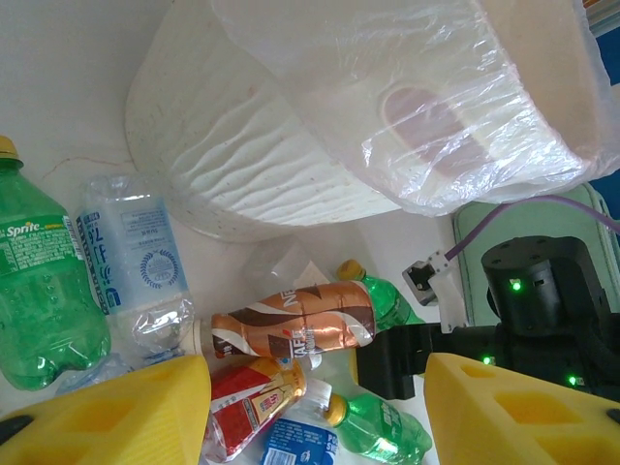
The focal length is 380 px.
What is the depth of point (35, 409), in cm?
6.7
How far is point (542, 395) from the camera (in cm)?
6.9
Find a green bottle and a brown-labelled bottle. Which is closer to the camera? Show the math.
Green bottle: at (44, 300), depth: about 22.6 cm
Brown-labelled bottle: at (295, 329), depth: about 30.9 cm
Depths: 22.6 < 30.9
Closer: green bottle
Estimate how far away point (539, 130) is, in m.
0.152
